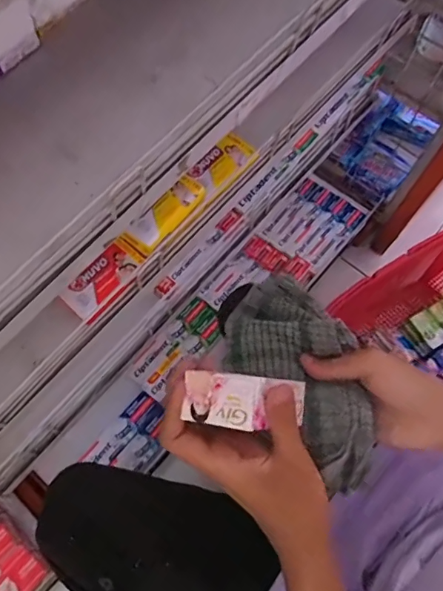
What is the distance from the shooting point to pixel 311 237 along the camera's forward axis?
979 millimetres

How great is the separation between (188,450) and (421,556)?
0.701 feet

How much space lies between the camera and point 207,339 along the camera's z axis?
2.939ft

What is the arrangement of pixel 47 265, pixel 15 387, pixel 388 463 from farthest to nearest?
pixel 15 387 > pixel 388 463 > pixel 47 265

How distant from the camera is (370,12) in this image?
0.70 metres

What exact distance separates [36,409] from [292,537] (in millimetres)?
387

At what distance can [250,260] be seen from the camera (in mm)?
973

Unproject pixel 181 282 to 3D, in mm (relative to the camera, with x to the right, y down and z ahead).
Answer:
(-58, -17, 654)

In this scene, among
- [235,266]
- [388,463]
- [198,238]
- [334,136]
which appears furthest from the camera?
[235,266]

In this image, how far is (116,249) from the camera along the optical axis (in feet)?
1.62

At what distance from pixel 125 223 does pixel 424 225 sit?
1.14 metres

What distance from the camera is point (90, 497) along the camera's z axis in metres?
0.57

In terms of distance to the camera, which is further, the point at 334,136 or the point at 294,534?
the point at 334,136

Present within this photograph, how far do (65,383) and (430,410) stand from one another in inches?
17.14

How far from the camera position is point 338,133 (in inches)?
30.57

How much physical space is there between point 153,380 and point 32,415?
31.6 cm

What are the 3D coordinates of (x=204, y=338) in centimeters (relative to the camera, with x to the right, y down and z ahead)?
(-3.6, 8.6, 89.4)

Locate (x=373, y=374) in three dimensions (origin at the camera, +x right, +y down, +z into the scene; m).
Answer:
(0.116, 0.061, 0.357)

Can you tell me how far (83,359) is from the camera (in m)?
0.60

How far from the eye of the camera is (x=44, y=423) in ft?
1.88

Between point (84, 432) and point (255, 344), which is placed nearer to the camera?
point (255, 344)

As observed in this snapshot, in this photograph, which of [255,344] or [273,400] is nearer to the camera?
[273,400]
